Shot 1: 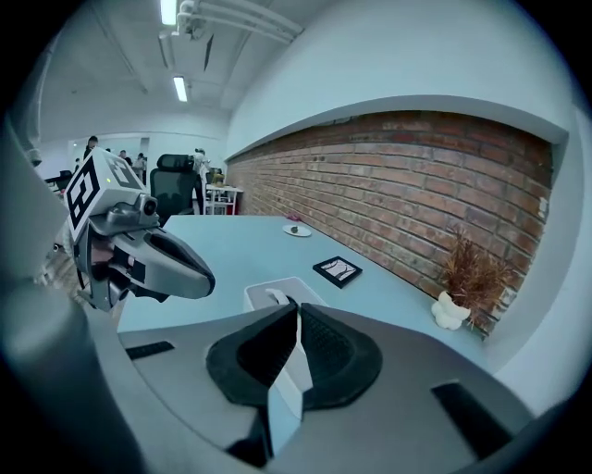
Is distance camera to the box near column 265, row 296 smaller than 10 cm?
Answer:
No
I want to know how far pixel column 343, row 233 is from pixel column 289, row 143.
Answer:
~93.8 cm
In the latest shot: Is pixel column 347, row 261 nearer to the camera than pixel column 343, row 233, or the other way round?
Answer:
Pixel column 347, row 261
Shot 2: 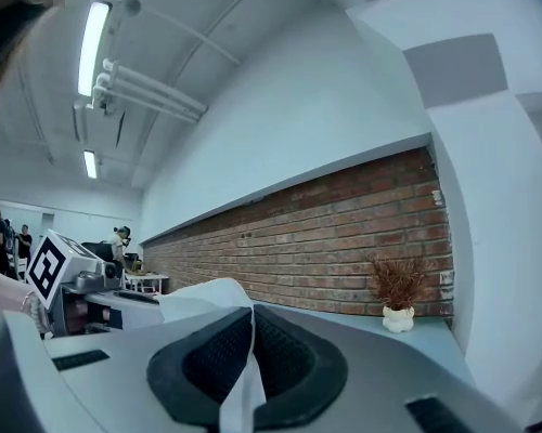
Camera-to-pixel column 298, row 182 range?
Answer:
~86.1 cm
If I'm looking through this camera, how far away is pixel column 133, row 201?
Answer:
~375.1 cm
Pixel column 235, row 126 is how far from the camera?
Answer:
~122.5 cm
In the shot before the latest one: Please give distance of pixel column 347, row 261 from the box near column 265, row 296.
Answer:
~37.3 cm
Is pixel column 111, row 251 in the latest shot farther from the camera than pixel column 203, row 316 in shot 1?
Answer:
Yes
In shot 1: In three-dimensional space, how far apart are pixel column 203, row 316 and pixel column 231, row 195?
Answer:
~246.7 cm
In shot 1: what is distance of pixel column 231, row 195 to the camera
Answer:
~229.5 cm
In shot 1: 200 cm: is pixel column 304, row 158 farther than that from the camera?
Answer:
No
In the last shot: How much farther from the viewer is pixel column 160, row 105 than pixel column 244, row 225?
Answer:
~36.6 cm
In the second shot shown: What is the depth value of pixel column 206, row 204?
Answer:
~131.4 cm
